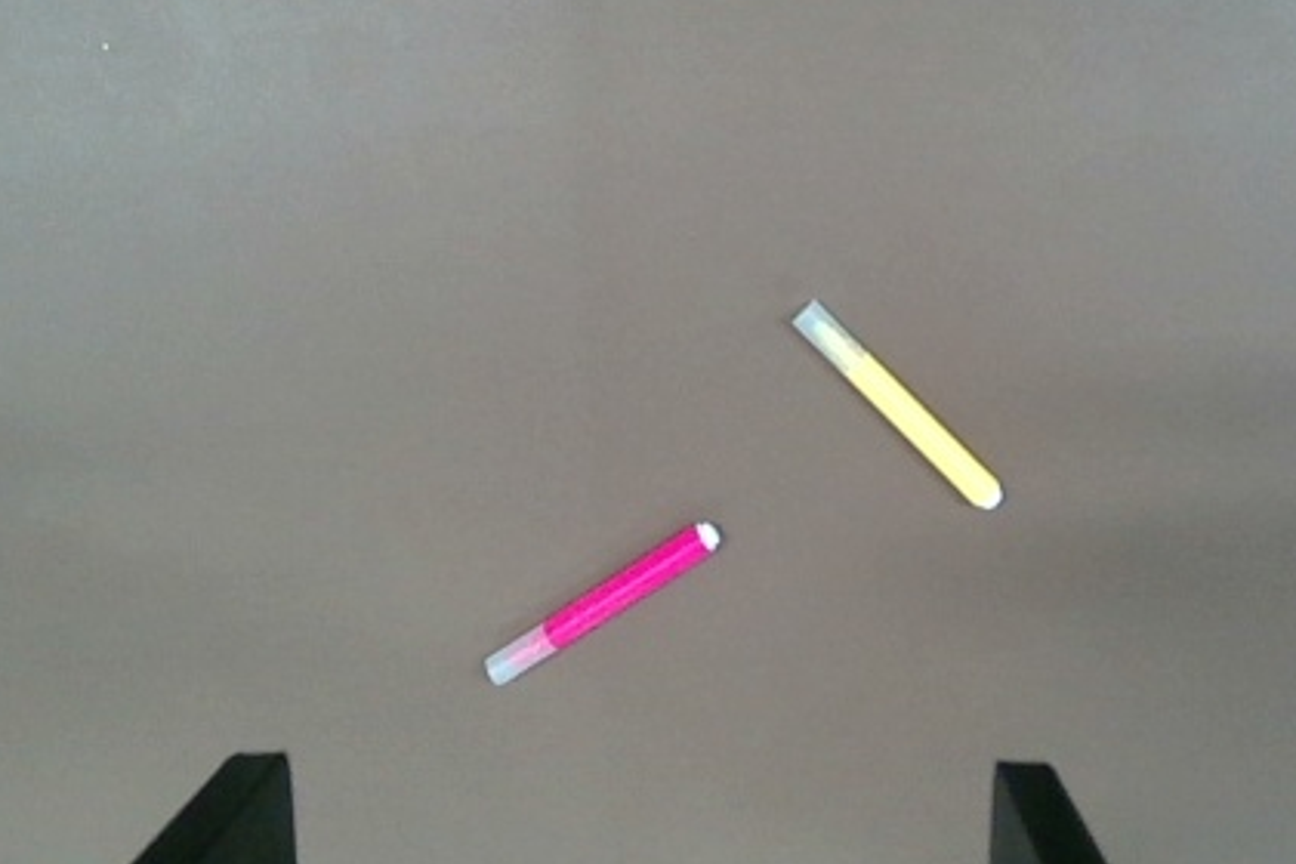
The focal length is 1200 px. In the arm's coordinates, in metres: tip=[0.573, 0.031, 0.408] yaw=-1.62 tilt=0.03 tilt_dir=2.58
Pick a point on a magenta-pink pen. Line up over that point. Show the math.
Magenta-pink pen: pixel (695, 544)
Where the gripper would land: (716, 355)
Error right in the picture ≈ -0.011 m
Error up in the picture ≈ -0.093 m
Picture right, in the arm's axes = (cos(yaw), sin(yaw)) = (cos(-1.62), sin(-1.62)) = (-0.049, -0.999)
Picture up, in the arm's axes = (-sin(yaw), cos(yaw)) = (0.999, -0.049)
Move = error right × picture right + error up × picture up = -0.011 × (-0.049, -0.999) + (-0.093) × (0.999, -0.049) = (-0.092, 0.016) m
New position = tip + move = (0.573, 0.031) + (-0.092, 0.016) = (0.481, 0.047) m
Distance to move = √((-0.092)² + 0.016²) = 0.093 m
Lined up already (within 0.02 m)? 0.093 ≥ 0.02, so no
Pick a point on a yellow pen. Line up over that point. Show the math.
Yellow pen: pixel (871, 381)
Where the gripper would land: (716, 355)
Error right in the picture ≈ 0.074 m
Error up in the picture ≈ -0.012 m
Picture right, in the arm's axes = (cos(yaw), sin(yaw)) = (cos(-1.62), sin(-1.62)) = (-0.049, -0.999)
Picture up, in the arm's axes = (-sin(yaw), cos(yaw)) = (0.999, -0.049)
Move = error right × picture right + error up × picture up = 0.074 × (-0.049, -0.999) + (-0.012) × (0.999, -0.049) = (-0.016, -0.073) m
New position = tip + move = (0.573, 0.031) + (-0.016, -0.073) = (0.557, -0.042) m
Distance to move = √((-0.016)² + (-0.073)²) = 0.075 m
Lined up already (within 0.02 m)? 0.075 ≥ 0.02, so no
